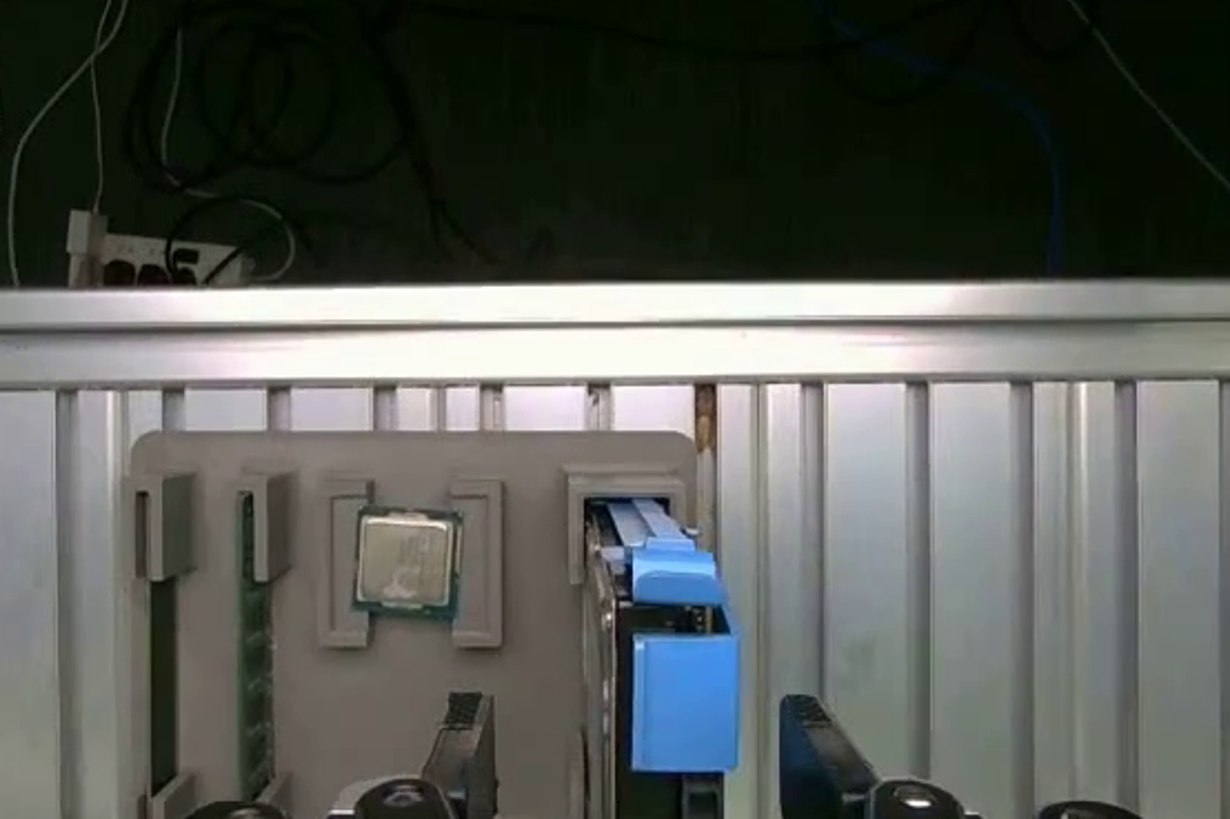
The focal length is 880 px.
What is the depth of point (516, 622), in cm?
31.9
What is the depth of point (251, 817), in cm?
10.0
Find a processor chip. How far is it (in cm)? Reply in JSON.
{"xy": [407, 558], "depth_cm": 30.7}
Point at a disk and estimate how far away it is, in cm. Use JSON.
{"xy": [678, 691], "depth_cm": 16.9}
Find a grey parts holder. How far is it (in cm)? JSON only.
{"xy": [538, 476], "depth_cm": 32.0}
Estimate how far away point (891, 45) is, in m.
1.149
